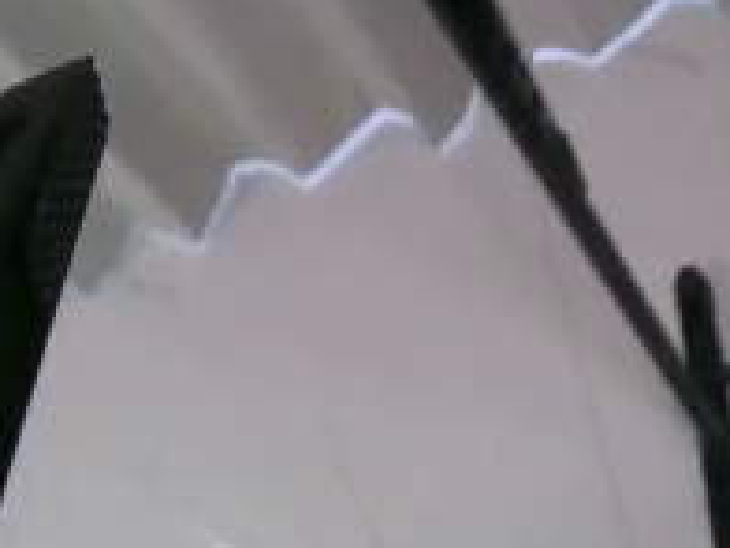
### What's the z-distance of pixel 389,493 from the camera, in meters? Answer in JSON.
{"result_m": 1.36}

### Which of pixel 541,505 and pixel 154,240 is the camera farther from? Answer in JSON.
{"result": "pixel 154,240"}

### Can you tell how far pixel 661,303 is from the camera, in meters? Answer in JSON.
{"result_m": 1.32}

### Tell me how far it is between pixel 661,303 and pixel 575,493. Measure in meters. Answer in JSON.
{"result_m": 0.23}

### i need the depth for pixel 575,493
Measure in meters. Answer in JSON.
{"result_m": 1.26}

### Estimate the camera's range to pixel 512,337. Measure in meters. Answer in JSON.
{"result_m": 1.39}

